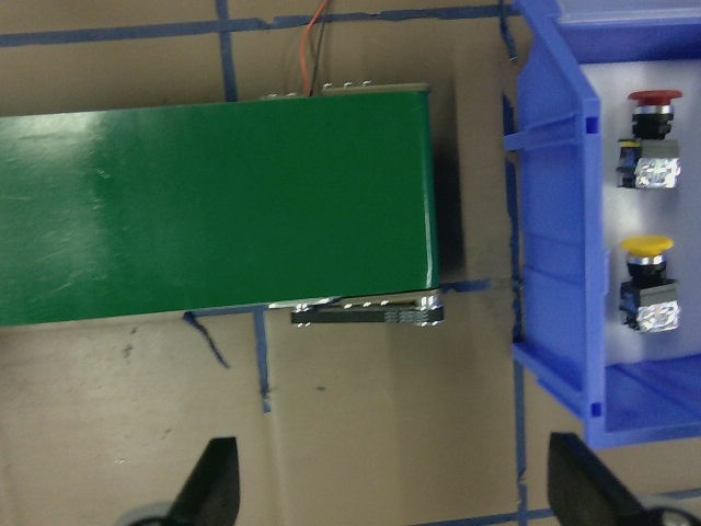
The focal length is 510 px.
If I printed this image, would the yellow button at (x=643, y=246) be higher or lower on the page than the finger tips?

higher

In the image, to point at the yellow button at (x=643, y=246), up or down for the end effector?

up

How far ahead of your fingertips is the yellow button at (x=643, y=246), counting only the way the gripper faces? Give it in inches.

10.4

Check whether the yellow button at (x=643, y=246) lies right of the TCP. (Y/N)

Y

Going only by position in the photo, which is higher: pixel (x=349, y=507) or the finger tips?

the finger tips

